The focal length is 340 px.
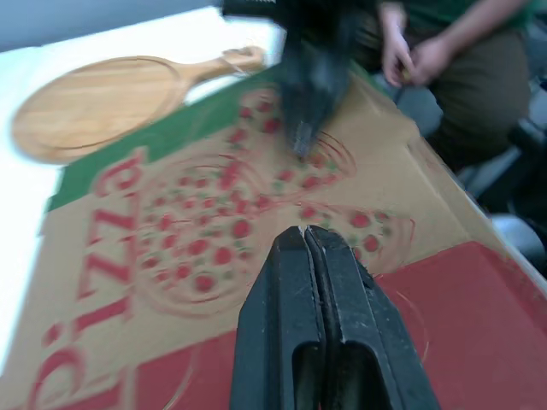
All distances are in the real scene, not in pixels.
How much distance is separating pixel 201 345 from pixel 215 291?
0.071ft

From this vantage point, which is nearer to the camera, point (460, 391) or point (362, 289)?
point (362, 289)

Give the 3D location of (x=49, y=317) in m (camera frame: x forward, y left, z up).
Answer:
(0.169, 0.114, -0.056)

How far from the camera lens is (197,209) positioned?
174mm

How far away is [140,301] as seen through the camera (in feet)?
0.503

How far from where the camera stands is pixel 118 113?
1.197 ft

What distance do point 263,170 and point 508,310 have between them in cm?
11.6

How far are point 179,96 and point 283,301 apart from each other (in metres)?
0.360

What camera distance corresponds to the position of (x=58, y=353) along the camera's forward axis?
0.153m

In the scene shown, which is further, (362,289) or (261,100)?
(261,100)

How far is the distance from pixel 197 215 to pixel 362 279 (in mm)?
117

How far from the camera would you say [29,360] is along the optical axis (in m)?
0.157

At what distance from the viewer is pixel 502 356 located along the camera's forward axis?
0.300 feet

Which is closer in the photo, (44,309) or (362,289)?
(362,289)

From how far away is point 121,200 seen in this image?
203mm

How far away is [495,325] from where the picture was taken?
96mm

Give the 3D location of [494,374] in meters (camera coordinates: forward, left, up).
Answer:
(0.090, -0.059, -0.046)

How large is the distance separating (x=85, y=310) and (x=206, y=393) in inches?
3.30

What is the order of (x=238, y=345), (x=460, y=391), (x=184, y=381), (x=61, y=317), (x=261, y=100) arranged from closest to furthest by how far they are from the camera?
(x=238, y=345) < (x=460, y=391) < (x=184, y=381) < (x=61, y=317) < (x=261, y=100)

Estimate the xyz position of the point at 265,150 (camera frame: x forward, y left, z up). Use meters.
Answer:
(0.179, 0.005, 0.030)

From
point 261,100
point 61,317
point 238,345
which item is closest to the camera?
point 238,345

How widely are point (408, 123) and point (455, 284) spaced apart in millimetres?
78

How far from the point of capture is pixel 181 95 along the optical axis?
1.240 feet
